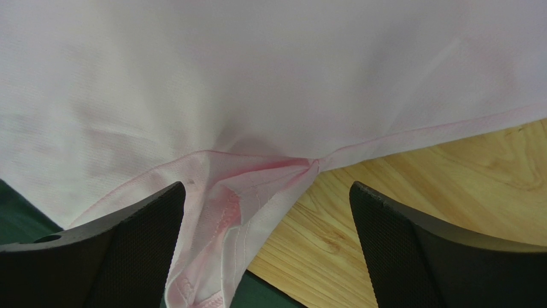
1. What's the distance from my viewpoint to the spot at (211, 229)?
[A] 0.037 m
[B] 0.063 m
[C] 0.108 m
[D] 0.185 m
D
2. Based on this photo, what's the distance between the spot at (410, 51) and the spot at (362, 257)?
[A] 0.131 m
[B] 0.073 m
[C] 0.235 m
A
3. Say which is more distant from the camera: the spot at (213, 187) or the spot at (410, 51).
[A] the spot at (410, 51)
[B] the spot at (213, 187)
B
4. how far away is the spot at (362, 257) from the camera in this shot
[A] 0.185 m
[B] 0.291 m
[C] 0.118 m
A
5. Given 0.3 m, is the spot at (169, 66) nearer the camera than that?
[A] Yes
[B] No
A
6. Going by depth from the camera, is the spot at (219, 56) the nearer one relative to the spot at (454, 253)?
[A] Yes
[B] No
B
